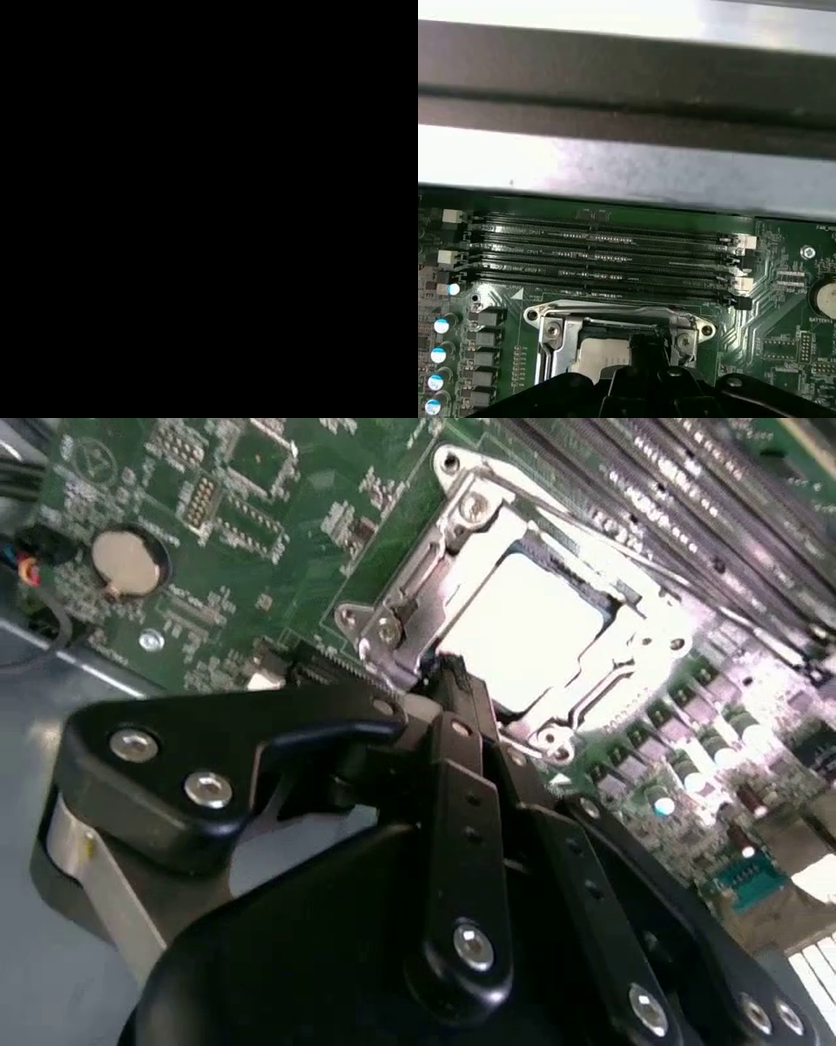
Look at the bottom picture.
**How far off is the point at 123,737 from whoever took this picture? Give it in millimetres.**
It's roughly 74 mm from the lens.

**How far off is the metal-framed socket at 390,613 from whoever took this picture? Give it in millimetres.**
It's roughly 165 mm from the lens.

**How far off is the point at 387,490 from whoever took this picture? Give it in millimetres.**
It's roughly 151 mm from the lens.

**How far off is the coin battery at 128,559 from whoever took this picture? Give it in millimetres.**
It's roughly 158 mm from the lens.

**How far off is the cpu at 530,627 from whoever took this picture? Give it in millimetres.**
It's roughly 164 mm from the lens.

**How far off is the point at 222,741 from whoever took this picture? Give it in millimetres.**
It's roughly 82 mm from the lens.

